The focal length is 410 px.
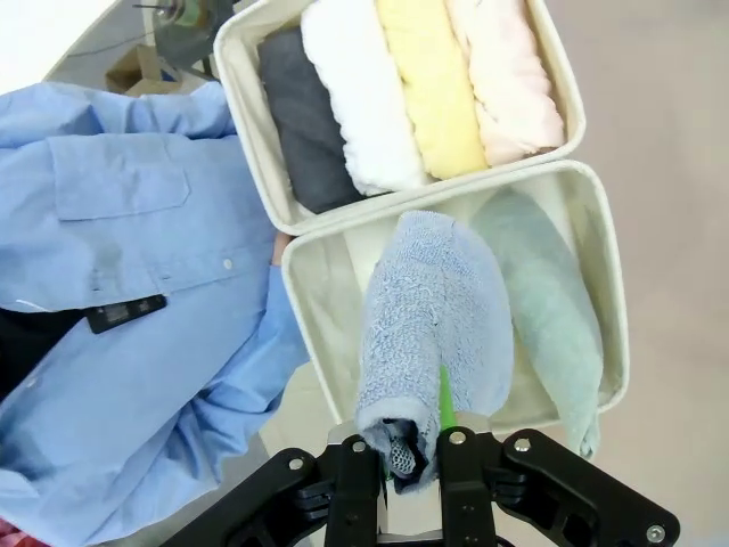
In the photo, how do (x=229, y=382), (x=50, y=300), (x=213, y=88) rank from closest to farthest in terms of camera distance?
(x=50, y=300), (x=229, y=382), (x=213, y=88)

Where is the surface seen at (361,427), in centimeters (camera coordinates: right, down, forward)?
(-0.1, 4.0, 10.7)

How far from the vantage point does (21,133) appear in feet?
0.924

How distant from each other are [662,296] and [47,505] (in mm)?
674

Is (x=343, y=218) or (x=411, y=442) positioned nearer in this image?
(x=411, y=442)

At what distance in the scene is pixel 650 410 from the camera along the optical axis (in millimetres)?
424

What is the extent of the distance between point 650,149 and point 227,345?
530 mm

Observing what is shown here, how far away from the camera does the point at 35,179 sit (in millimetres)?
277

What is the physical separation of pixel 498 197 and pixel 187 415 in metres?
0.445

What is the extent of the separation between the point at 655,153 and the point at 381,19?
1.055 feet

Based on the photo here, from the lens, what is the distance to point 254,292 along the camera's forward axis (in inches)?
18.81

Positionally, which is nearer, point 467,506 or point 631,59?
point 467,506

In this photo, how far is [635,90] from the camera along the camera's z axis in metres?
0.345

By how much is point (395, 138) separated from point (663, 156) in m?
0.300

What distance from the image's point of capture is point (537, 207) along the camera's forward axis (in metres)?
0.392

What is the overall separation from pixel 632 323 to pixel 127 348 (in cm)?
53.7

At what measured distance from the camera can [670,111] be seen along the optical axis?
336 millimetres

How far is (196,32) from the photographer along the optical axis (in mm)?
990

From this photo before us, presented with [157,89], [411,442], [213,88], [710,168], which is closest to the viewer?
[411,442]

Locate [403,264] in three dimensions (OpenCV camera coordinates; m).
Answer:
(0.017, -0.006, 0.169)

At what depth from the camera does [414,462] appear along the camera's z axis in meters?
0.113

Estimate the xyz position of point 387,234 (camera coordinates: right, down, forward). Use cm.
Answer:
(2.8, -5.2, 46.9)
